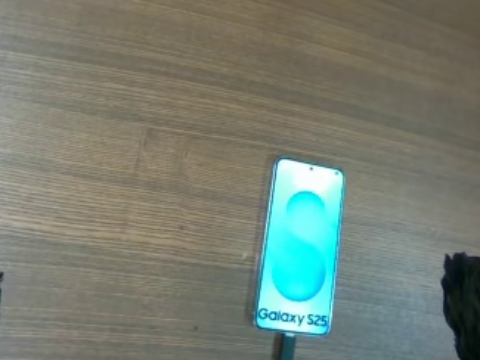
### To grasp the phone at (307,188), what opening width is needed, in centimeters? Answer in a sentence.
In reality, the phone at (307,188) is 7 centimeters wide.

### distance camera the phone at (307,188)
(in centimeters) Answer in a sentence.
The depth of the phone at (307,188) is 43 centimeters.

